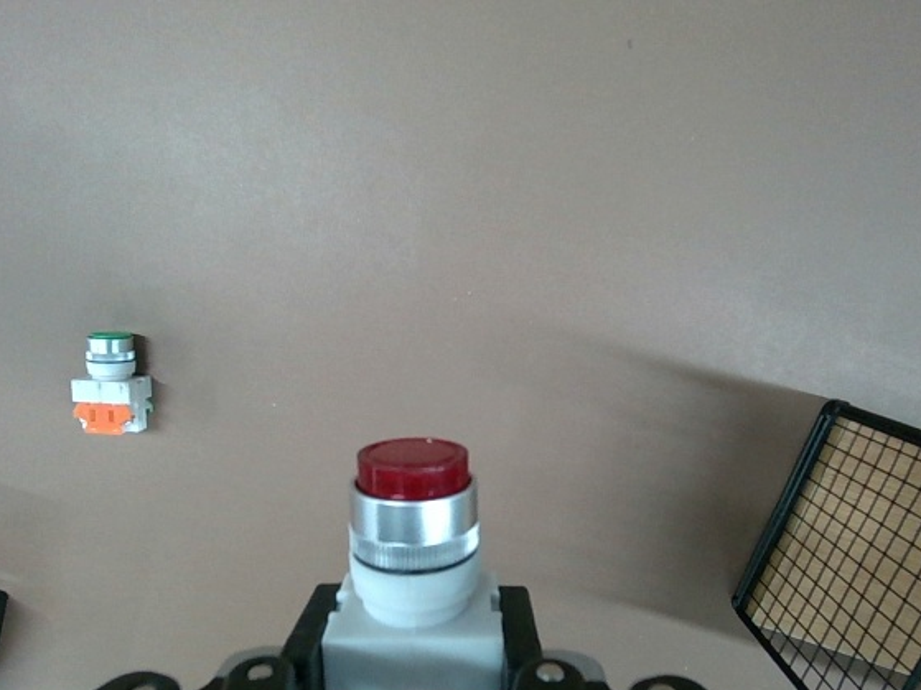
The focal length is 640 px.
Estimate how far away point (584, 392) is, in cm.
41.8
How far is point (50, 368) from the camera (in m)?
0.423
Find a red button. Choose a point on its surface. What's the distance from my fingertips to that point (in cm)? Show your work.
Where the fingertips would meet: at (419, 643), depth ≈ 16.4 cm
Red button: at (419, 468), depth ≈ 12.8 cm
Ahead = object depth - fingertip depth = 12.8 - 16.4 = -3.6 cm
Right of the fingertips ≈ 0.2 cm
Down from the fingertips ≈ -4.9 cm
Straight-line distance = √(ahead² + right² + down²) = √((-3.6)² + 0.2² + (-4.9)²) = 6.1 cm
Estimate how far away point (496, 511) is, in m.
0.436
